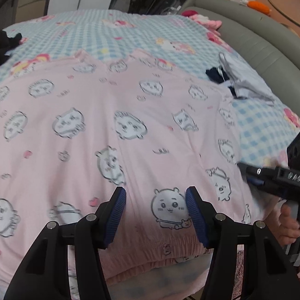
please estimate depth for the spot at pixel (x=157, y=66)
270 mm.
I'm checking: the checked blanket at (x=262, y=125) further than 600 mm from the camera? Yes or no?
No.
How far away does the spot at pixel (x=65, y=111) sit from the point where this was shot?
149 mm.
